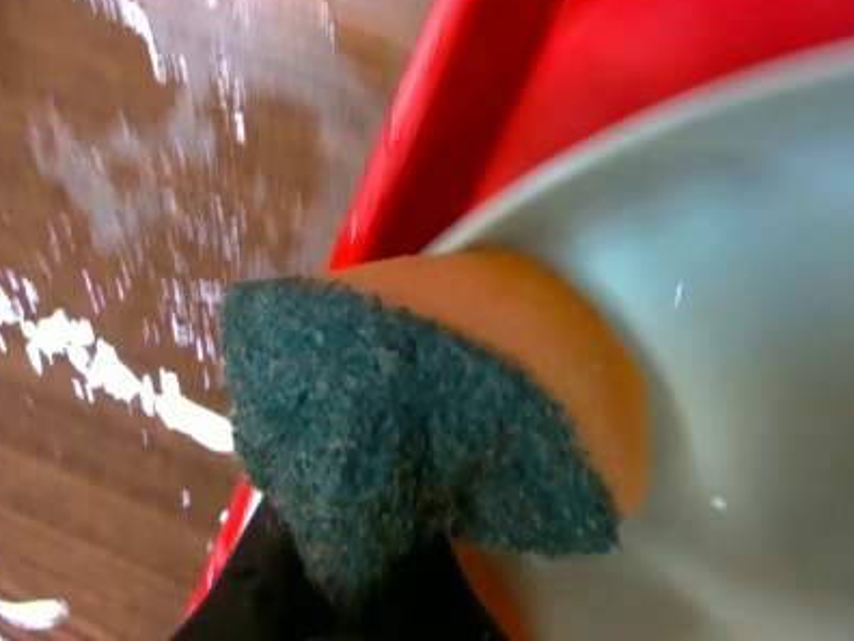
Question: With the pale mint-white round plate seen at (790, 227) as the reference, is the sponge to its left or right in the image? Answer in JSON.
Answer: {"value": "left"}

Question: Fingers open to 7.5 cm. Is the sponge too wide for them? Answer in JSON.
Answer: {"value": false}

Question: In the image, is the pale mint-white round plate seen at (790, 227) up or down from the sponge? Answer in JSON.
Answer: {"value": "up"}

